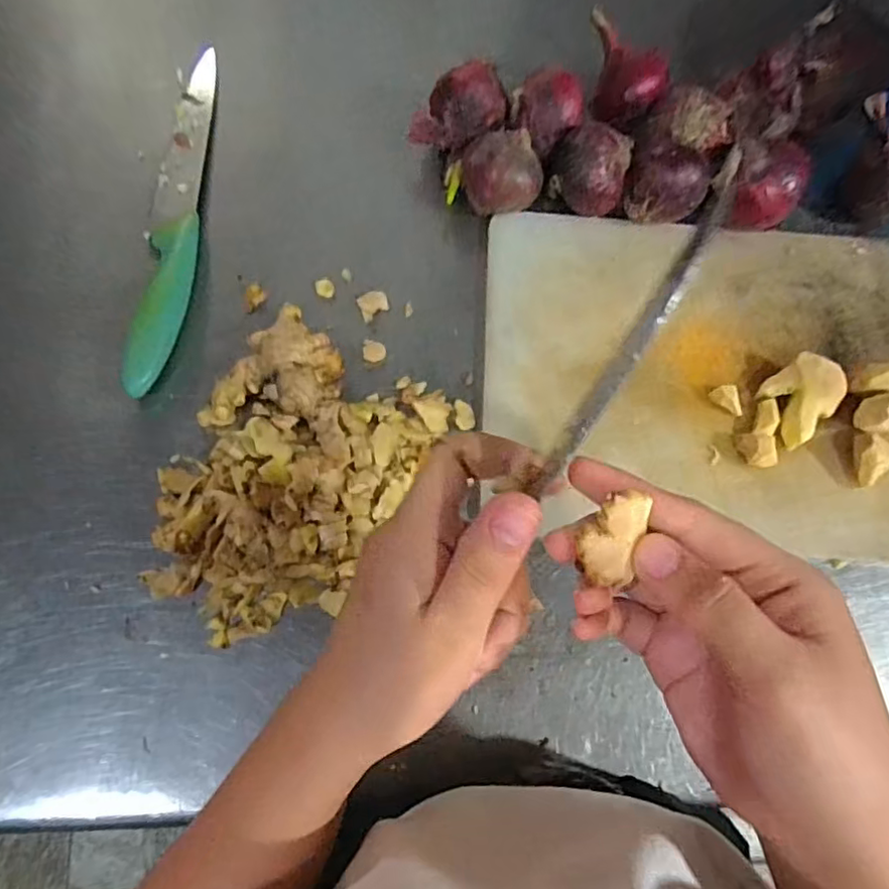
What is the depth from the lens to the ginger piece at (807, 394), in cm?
40.0
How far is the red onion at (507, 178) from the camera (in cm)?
43.6
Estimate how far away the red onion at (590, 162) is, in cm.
43.9
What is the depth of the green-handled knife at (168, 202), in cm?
43.6
